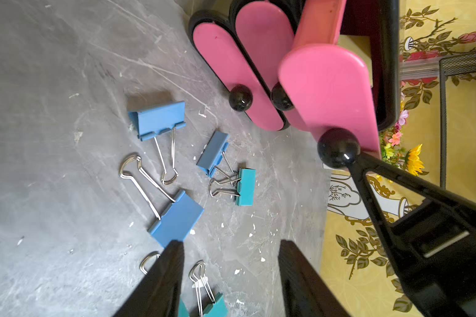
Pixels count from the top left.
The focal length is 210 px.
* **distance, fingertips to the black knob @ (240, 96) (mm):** 178
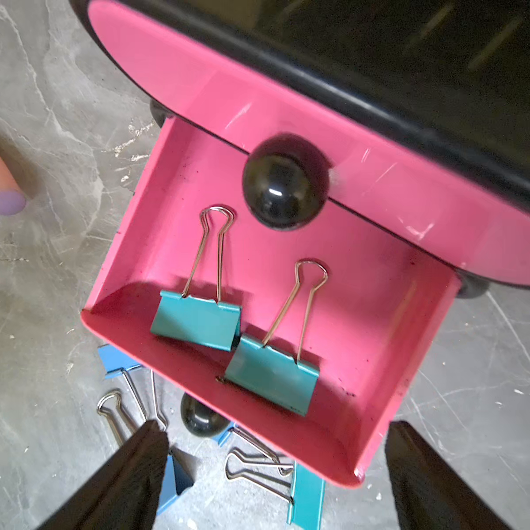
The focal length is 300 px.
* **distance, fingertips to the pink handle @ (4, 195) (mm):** 286
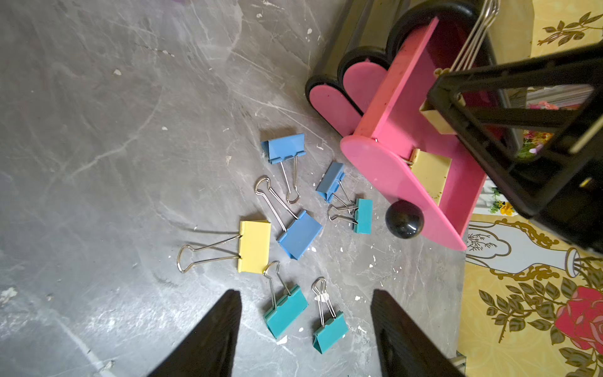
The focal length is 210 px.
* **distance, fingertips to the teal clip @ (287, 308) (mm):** 174
